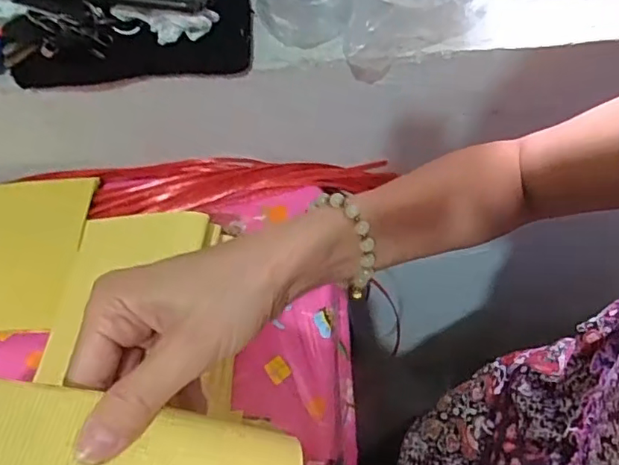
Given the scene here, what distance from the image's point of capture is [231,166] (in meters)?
0.61

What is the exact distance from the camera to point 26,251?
0.57 m

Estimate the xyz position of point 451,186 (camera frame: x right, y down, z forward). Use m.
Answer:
(0.096, -0.031, 0.351)

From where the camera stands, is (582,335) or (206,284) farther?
(582,335)

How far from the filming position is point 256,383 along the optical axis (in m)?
0.50

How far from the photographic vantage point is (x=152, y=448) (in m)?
0.25

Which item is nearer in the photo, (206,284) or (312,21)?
(206,284)

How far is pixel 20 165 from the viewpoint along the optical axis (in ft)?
2.07

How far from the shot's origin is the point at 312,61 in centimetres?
50.0

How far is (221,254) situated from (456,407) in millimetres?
416

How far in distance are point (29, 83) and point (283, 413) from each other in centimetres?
35.9

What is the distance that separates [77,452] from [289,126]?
0.40 meters

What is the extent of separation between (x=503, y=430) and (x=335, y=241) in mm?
311

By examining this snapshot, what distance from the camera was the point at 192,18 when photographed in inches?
18.94

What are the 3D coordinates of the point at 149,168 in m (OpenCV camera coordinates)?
(-0.164, -0.070, 0.622)

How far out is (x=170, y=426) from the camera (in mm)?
259

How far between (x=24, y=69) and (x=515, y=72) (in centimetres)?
43.4

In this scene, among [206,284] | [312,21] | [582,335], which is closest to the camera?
[206,284]

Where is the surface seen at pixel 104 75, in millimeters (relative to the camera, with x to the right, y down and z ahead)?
(-176, -141, 521)

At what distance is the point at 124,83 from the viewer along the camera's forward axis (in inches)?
20.69

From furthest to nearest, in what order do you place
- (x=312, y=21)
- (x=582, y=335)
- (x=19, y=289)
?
(x=19, y=289), (x=312, y=21), (x=582, y=335)

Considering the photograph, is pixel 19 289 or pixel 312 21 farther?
pixel 19 289

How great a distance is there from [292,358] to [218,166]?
8.99 inches
